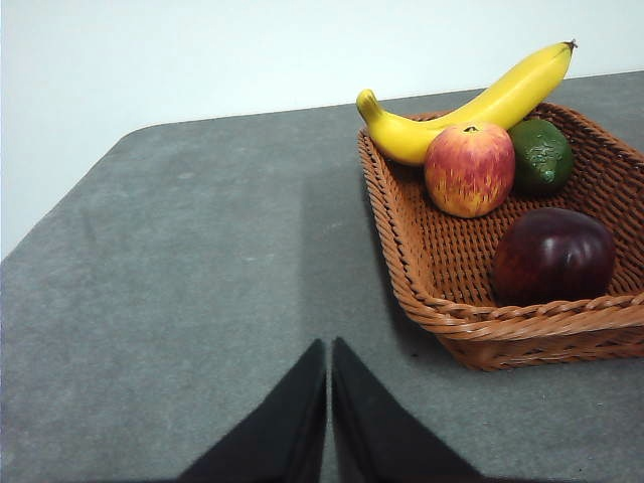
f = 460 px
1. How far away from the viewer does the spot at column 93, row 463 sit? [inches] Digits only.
9
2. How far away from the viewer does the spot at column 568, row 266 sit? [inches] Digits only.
10
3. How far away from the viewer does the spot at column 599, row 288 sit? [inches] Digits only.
10
